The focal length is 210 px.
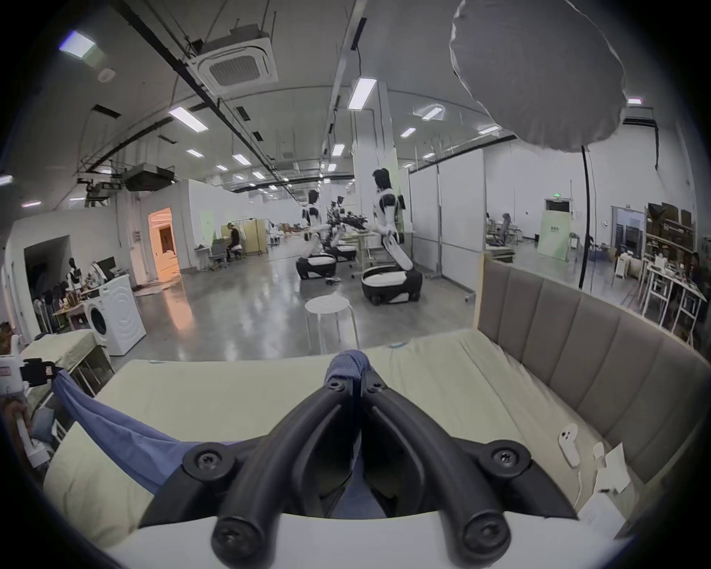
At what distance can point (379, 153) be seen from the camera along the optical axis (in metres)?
5.23

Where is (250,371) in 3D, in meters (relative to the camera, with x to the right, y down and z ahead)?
(-0.443, 0.364, 0.771)

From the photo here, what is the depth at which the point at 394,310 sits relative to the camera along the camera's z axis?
2.33 meters

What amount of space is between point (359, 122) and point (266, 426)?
21.987 feet

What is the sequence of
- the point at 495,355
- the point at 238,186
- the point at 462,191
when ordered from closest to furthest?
the point at 495,355 < the point at 462,191 < the point at 238,186

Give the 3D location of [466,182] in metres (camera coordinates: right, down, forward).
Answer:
(1.377, -1.274, 2.195)

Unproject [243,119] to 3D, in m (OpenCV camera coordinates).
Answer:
(-3.898, -5.781, 5.184)

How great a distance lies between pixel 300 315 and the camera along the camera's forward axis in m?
2.45

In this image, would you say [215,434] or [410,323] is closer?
[215,434]

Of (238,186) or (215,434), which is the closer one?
(215,434)

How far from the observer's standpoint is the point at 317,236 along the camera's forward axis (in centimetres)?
368.1

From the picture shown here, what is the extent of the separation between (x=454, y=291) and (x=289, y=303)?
7.497 ft

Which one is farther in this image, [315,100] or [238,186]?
[238,186]

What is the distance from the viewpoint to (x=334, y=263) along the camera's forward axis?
147.37 inches

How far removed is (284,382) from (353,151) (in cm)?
619.3

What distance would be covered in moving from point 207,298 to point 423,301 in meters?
3.68

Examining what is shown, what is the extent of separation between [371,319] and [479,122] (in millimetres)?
9052

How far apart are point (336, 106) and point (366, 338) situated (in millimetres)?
6732

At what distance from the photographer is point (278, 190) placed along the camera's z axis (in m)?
7.14

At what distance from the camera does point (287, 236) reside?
24.840 feet

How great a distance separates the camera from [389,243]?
2.38m

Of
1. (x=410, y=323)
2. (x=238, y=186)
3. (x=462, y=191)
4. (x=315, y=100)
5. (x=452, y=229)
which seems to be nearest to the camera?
(x=410, y=323)

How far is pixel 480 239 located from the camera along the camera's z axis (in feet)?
7.14
